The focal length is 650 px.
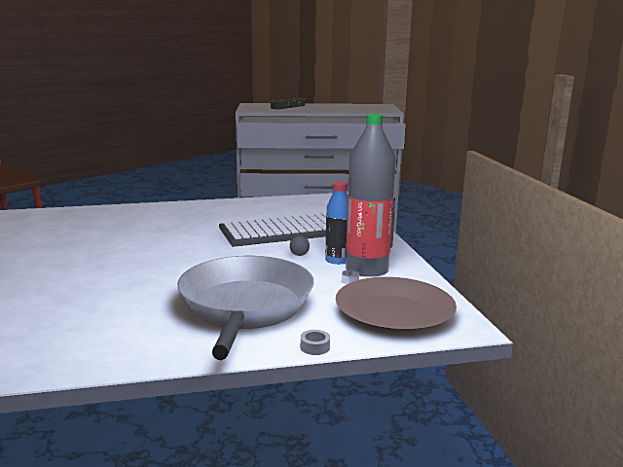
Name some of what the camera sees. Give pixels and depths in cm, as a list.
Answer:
- bottle [370, 201]: 122.3 cm
- plate [395, 303]: 115.6 cm
- ball [299, 245]: 134.9 cm

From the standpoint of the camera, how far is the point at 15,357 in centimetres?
96.2

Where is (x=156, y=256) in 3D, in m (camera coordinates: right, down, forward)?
(-0.328, 0.048, 1.358)

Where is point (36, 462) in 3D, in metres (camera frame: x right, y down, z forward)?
(-0.737, 0.615, 1.711)

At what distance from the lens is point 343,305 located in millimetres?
1112

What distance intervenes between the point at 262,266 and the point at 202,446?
0.792 meters

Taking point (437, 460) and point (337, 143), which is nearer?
point (437, 460)

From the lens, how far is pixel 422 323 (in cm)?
107.8

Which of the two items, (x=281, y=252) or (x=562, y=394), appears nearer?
(x=281, y=252)

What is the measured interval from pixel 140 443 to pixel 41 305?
0.811 meters

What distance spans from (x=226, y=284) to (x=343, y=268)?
24.7cm

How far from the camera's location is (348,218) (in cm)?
126.5

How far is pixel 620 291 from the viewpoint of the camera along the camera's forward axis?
4.270 ft

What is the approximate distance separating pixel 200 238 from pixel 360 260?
40.3 cm

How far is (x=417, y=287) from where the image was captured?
1192 mm

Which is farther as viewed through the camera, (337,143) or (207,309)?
(337,143)

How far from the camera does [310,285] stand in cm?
113.9

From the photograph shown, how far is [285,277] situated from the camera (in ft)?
3.995
